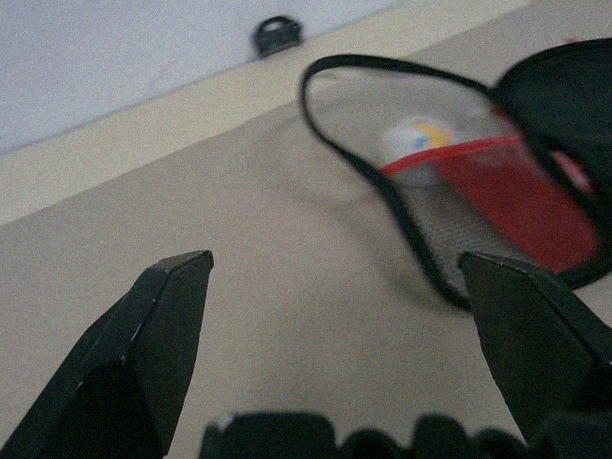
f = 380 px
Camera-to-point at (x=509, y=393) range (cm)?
The distance between the lens and the point at (x=509, y=393) is 8.1 cm.
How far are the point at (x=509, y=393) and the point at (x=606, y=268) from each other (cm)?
The distance from the point at (x=509, y=393) to the point at (x=606, y=268) is 16.6 cm.
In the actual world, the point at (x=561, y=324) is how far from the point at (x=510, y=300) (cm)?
The vector from the point at (x=561, y=324) to the point at (x=510, y=300) has a length of 1.6 cm.
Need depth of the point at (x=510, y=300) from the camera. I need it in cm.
The range from the camera to the point at (x=510, y=300) is 8.1 cm.
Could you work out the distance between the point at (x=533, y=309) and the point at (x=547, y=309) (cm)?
The distance of the point at (x=533, y=309) from the point at (x=547, y=309) is about 0.5 cm.
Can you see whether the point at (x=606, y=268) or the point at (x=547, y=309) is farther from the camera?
When the point at (x=606, y=268) and the point at (x=547, y=309) are compared by camera distance, the farther is the point at (x=606, y=268).
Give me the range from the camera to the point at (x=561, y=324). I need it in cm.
Looking through the camera, the point at (x=561, y=324) is about 6.5 cm away.
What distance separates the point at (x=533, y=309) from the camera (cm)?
By my estimate, the point at (x=533, y=309) is 7.3 cm from the camera.
